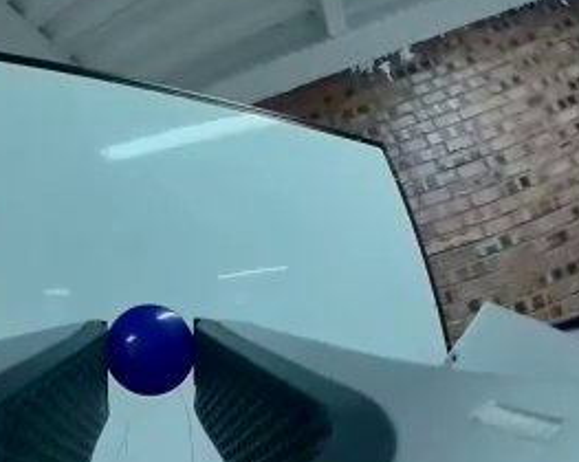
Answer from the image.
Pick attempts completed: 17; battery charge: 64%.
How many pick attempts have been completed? 17 pick attempts
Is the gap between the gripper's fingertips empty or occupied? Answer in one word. Occupied
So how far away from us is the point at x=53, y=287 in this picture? 28 centimeters
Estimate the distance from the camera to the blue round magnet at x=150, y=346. 10 centimeters
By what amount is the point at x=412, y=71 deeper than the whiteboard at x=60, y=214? 122 centimeters
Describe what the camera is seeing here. Two dark gripper fingers are at the bottom, with a shiny blue round object between their tips. Behind them is a large pale, glossy board with a dark edge that reflects some lights. A brick wall and a white ceiling can be seen beyond it.
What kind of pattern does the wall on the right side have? It has a brick pattern in mixed brown and tan tones with some darker bricks.
